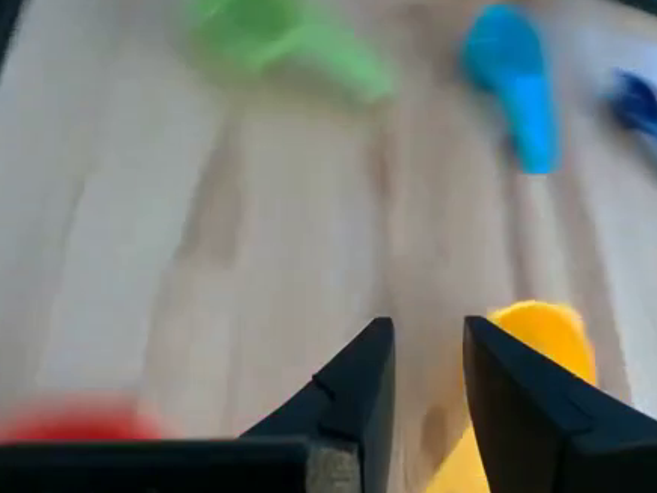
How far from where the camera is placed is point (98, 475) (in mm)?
37

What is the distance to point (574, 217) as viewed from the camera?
0.365 m

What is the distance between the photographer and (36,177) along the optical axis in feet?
0.902

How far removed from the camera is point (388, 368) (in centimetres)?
8.2

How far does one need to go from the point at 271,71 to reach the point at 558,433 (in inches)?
12.85

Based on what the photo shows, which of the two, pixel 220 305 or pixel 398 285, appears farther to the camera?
pixel 398 285

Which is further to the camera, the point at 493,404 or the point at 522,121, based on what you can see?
the point at 522,121

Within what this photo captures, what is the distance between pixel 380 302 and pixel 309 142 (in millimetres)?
116

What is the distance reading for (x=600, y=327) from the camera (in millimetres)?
330

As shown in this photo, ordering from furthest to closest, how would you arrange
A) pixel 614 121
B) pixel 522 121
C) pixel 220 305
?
pixel 614 121 > pixel 522 121 > pixel 220 305

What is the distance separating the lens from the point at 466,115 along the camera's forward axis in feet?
1.238

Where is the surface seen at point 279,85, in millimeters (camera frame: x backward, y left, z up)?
(-340, 32, 110)

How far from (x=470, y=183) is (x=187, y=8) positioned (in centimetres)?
23.0

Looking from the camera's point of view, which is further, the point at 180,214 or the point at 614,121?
the point at 614,121

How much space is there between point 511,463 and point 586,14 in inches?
21.73

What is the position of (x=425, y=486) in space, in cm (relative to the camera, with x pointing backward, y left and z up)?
(-25.8, -5.3, -13.0)

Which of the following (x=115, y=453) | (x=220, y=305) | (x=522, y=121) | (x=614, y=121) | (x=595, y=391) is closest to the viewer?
(x=115, y=453)

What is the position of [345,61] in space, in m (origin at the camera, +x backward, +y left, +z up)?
(-0.328, -0.012, 0.123)

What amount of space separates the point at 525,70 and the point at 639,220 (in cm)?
15.8

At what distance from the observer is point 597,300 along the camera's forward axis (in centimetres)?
33.8

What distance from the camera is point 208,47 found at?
0.334m

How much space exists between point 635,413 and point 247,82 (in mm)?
318

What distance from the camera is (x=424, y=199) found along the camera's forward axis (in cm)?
33.3
